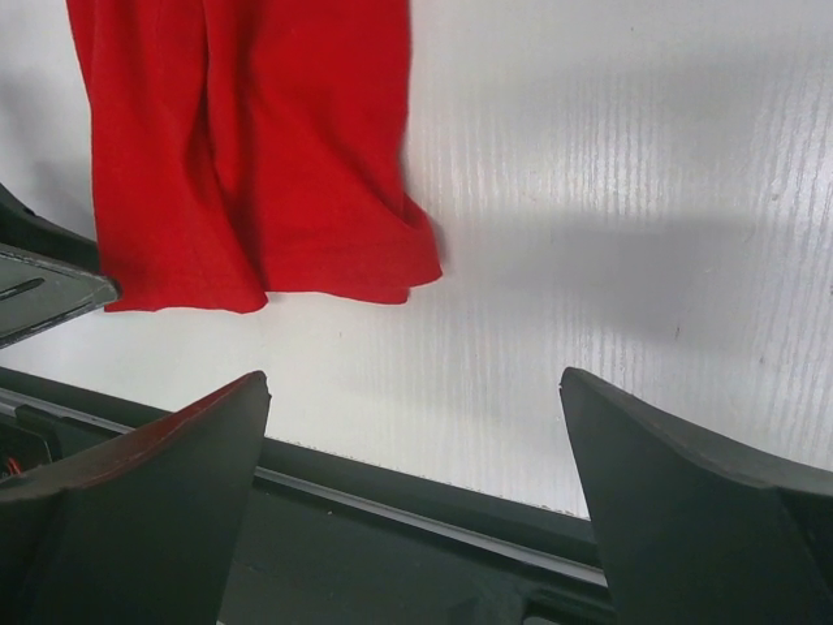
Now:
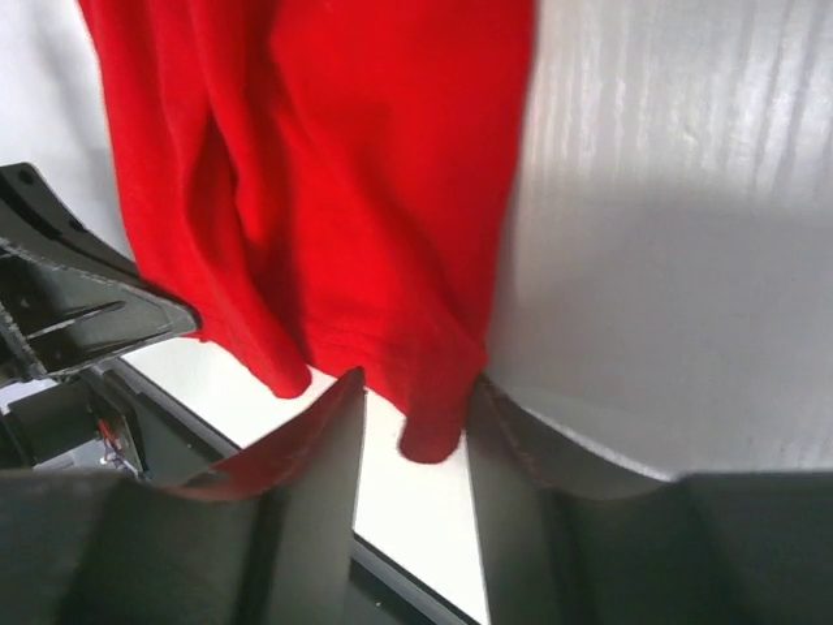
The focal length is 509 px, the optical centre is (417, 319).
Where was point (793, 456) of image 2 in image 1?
[564, 243]
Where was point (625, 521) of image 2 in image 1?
on the gripper
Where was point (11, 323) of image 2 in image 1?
out of view
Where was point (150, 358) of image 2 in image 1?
[82, 363]
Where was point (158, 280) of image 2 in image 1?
[121, 258]
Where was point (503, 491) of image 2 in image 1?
on the gripper
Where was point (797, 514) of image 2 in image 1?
on the gripper
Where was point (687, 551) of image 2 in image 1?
on the gripper
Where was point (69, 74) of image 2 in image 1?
[24, 106]
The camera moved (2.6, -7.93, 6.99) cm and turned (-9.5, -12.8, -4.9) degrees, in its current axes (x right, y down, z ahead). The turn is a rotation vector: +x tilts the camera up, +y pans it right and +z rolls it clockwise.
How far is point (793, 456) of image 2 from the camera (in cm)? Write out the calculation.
In image 1: (564, 243)
Lens distortion: small
With the camera's turn undone = (564, 243) rotated by (9.5, 12.8, 4.9) degrees = (718, 161)
Parallax in y = 161 - 456 = -295 px
Pixels from centre = 161 - 319 = -158 px
Depth = (focal length * move down - pixels from centre * move ahead) / parallax = (509 * (-7.93) - (-158) * 6.99) / (-295) = (-4036.37 - (-1104.42)) / (-295) = -2931.95 / (-295) = 9.9 cm
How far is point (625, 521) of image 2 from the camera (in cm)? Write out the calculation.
In image 1: it moves with the camera, so can't triangulate
Estimated depth ≈ 4.2 cm
